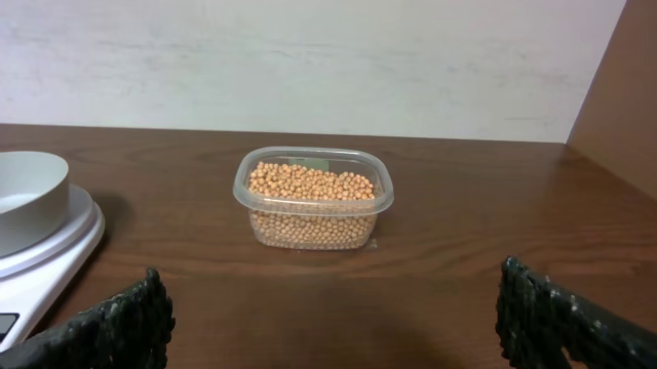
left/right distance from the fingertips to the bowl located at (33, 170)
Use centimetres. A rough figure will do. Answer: 28 centimetres to the left
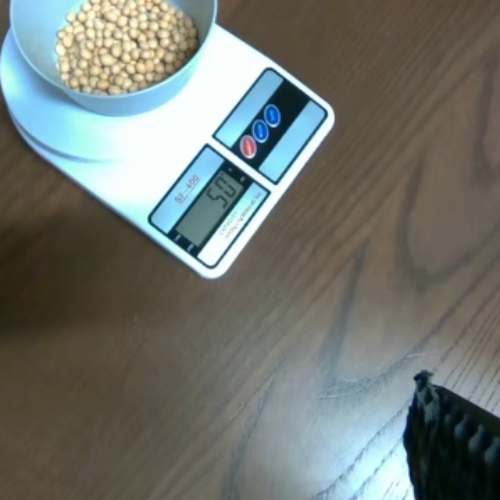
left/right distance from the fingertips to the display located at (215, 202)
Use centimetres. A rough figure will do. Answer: 1 centimetre to the right
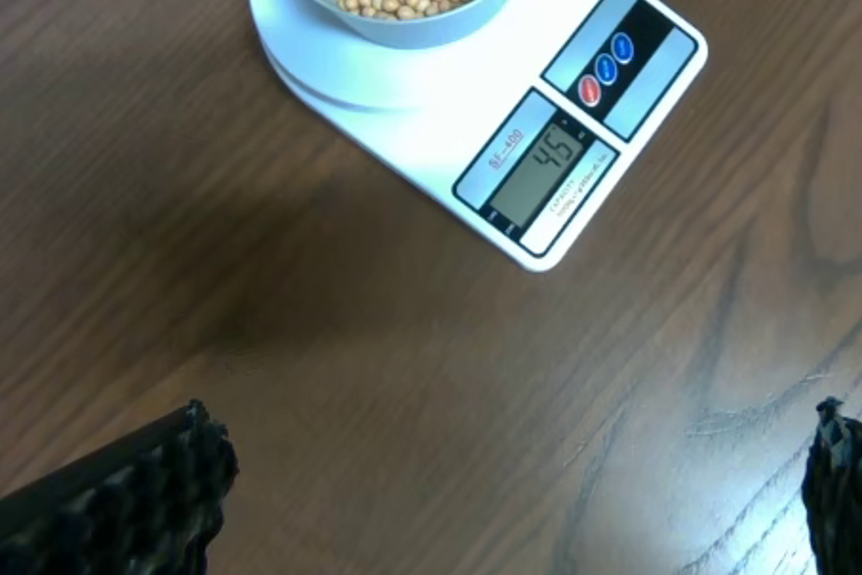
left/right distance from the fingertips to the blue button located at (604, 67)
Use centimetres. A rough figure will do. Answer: 4 centimetres to the right
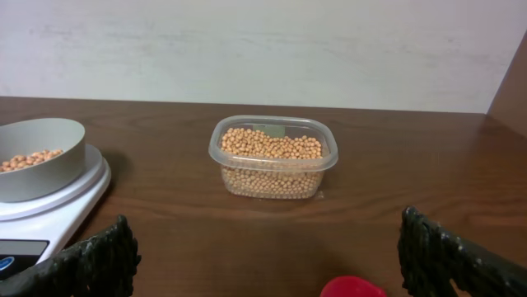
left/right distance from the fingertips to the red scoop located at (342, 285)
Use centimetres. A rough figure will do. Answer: 7 centimetres to the right
